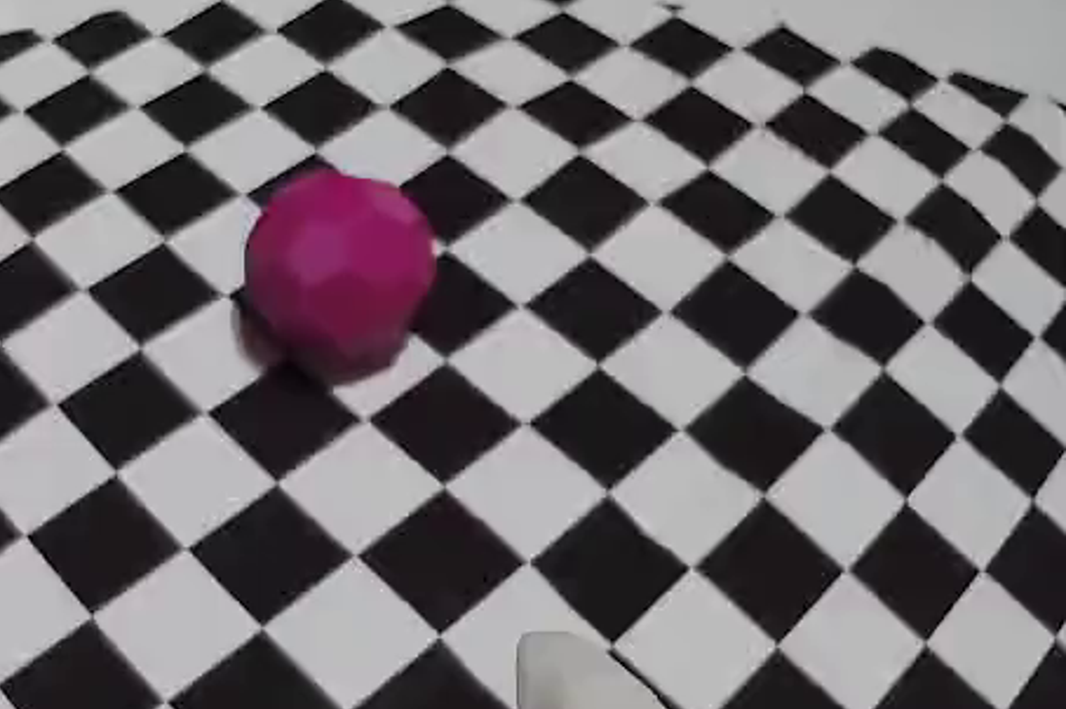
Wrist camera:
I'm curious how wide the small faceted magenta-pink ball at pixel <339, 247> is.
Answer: 3.1 centimeters
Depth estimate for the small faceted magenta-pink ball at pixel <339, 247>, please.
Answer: 21.3 centimeters
